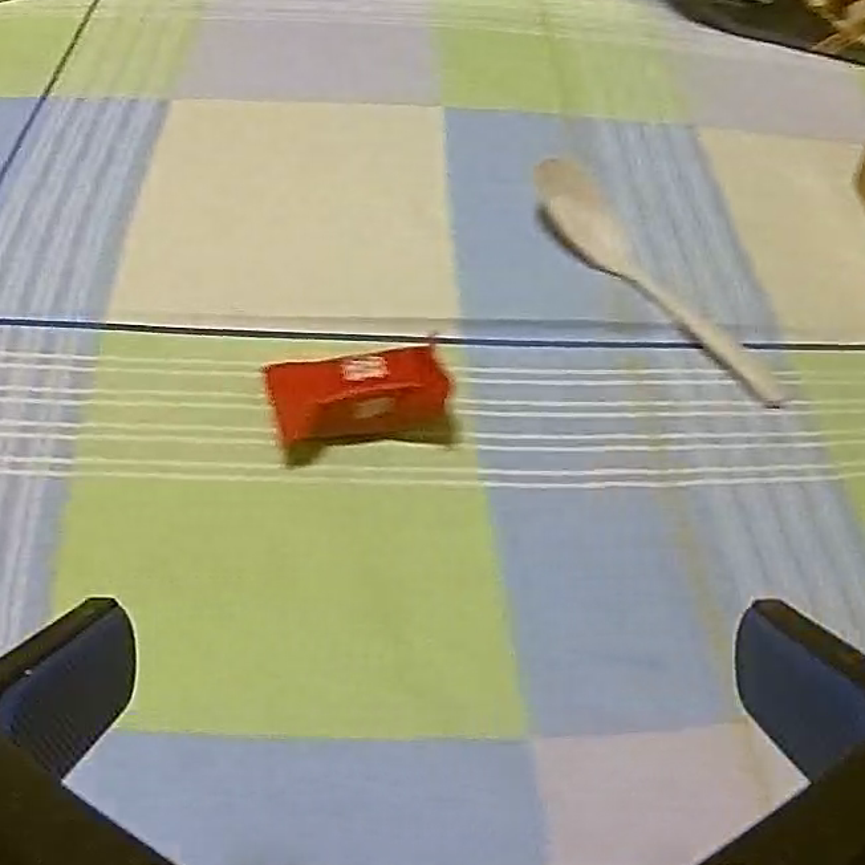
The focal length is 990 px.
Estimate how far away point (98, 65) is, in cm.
51.5
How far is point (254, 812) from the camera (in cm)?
25.5
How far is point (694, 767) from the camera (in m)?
0.278
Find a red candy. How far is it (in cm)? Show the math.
Pixel: (386, 392)
Edges: (272, 406), (448, 383)
Size in pixels = √((448 - 272)² + (406 - 383)²) = 177 px
True size ≈ 6.3 cm
Distance from the camera = focal length · true size / size in pixels = 990 · 6.3 / 177 = 35.2 cm
